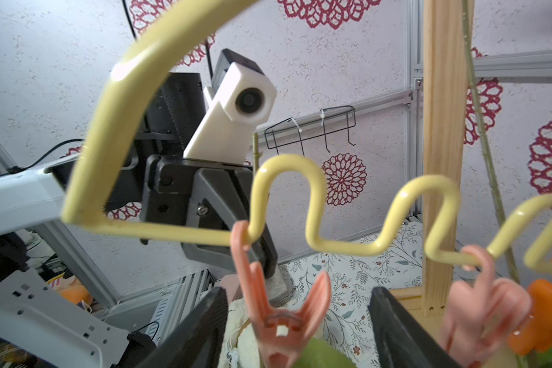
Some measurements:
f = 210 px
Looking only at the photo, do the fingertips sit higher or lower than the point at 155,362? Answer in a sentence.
The fingertips are higher in the photo.

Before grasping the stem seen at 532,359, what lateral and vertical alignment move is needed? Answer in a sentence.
Pointing the fingers straight at the stem seen at 532,359 calls for a shift of 139 millimeters right and 60 millimeters down.

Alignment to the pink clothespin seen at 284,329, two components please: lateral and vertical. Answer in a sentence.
The in-plane displacement between the gripper axis and the pink clothespin seen at 284,329 amounts to 6 millimeters left and 9 millimeters down.

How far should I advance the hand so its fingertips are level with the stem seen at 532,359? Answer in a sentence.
Moving straight along its axis, the tool tip reaches the level of the stem seen at 532,359 after 8 millimeters.

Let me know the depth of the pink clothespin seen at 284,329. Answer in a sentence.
The pink clothespin seen at 284,329 sits 94 millimeters from the camera.

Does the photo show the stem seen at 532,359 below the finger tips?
Yes.

